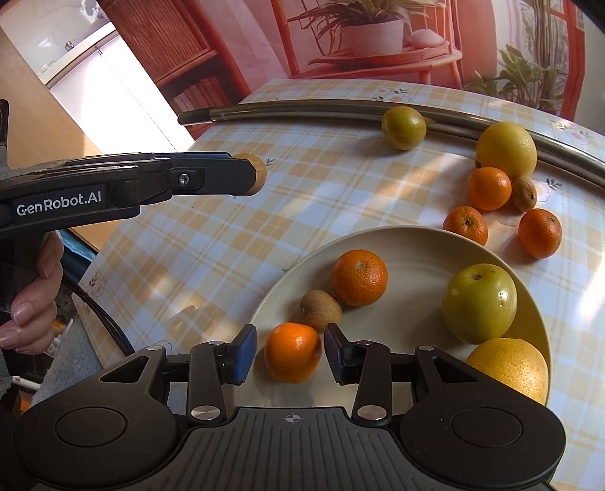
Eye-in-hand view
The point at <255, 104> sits 39.1 centimeters from the camera.
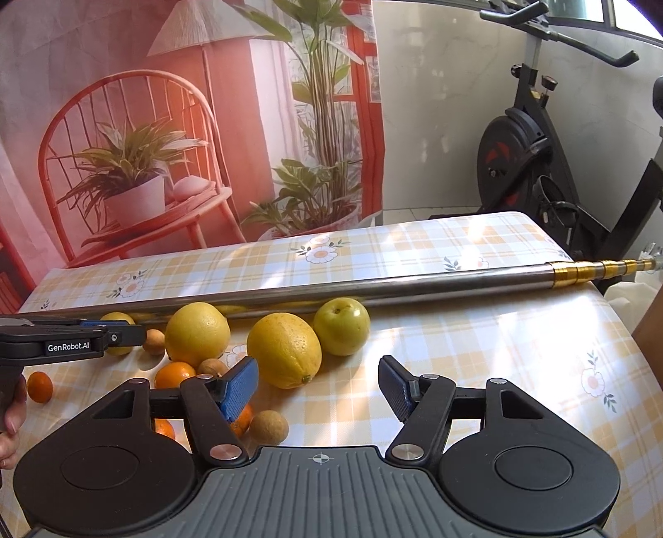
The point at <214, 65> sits 49.1 centimeters from the camera.
